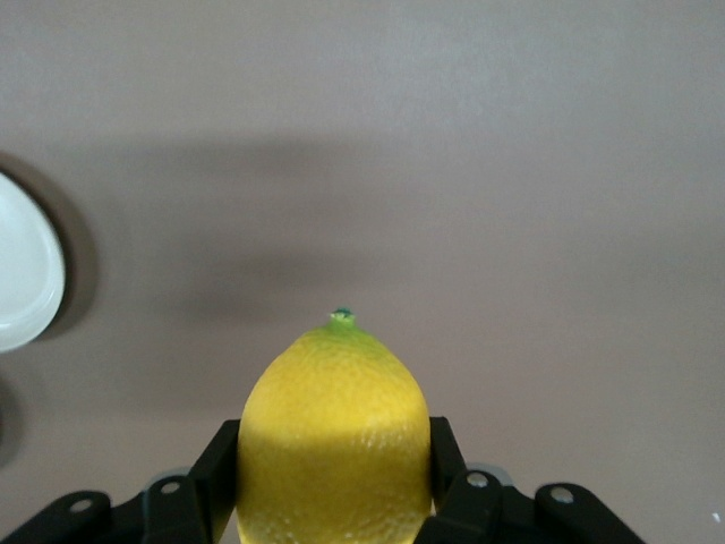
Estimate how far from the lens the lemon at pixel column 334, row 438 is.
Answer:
Its depth is about 11.4 cm.
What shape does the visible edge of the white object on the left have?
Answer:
Its visible edge is smoothly curved, like part of a circle.
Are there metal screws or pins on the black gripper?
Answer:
Yes, there are.
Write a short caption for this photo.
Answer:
Lemon held in a black gripper
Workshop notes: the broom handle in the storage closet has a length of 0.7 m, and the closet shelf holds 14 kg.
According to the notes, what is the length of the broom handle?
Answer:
The broom handle is 0.7 m long.
